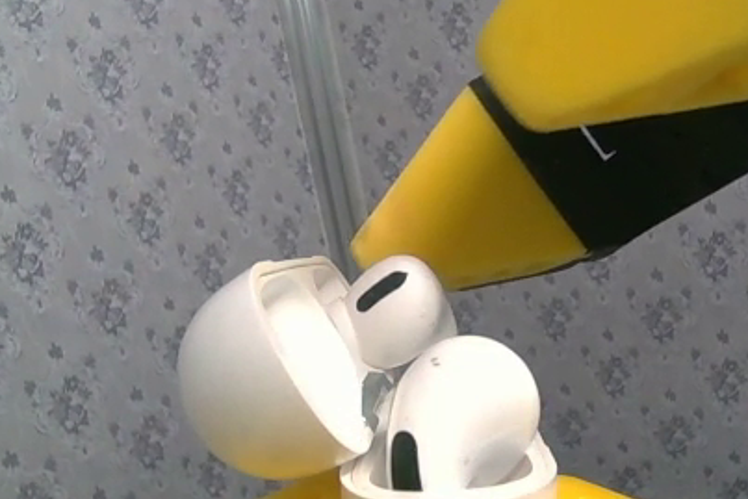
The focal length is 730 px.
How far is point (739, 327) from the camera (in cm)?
71.7
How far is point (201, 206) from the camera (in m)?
0.72
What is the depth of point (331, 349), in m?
0.08
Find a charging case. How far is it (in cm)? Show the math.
Location: (271, 371)
Edges: (247, 269), (297, 476)
Apparent size = sqrt((297 - 247)^2 + (476 - 269)^2) = 213 px
Actual size ≈ 2.3 cm
Depth = focal length * actual size / apparent size = 730 * 2.3 / 213 = 7.9 cm
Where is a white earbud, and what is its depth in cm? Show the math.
Location: (464, 412)
Edges: (390, 413), (539, 413)
Apparent size = 539 - 390 = 149 px
Actual size ≈ 1.6 cm
Depth = focal length * actual size / apparent size = 730 * 1.6 / 149 = 7.8 cm
